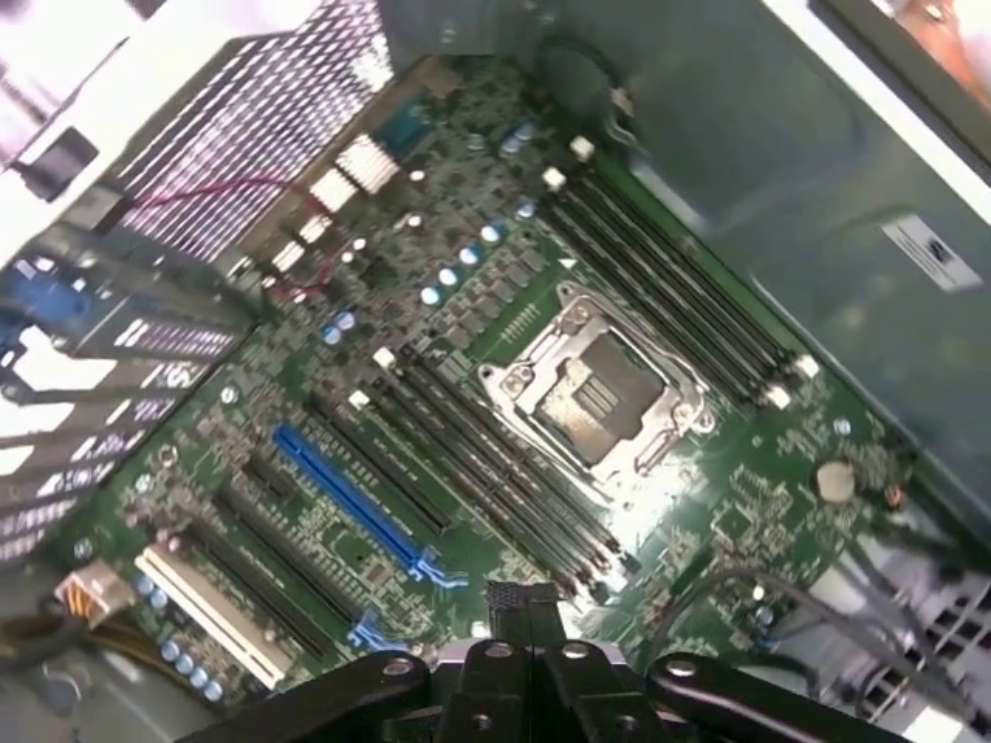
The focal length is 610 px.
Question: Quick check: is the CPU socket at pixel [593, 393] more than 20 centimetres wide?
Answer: No.

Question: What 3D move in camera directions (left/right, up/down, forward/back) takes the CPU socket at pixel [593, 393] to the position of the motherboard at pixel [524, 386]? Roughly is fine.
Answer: 3 centimetres left, 0 centimetres up, 0 centimetres back.

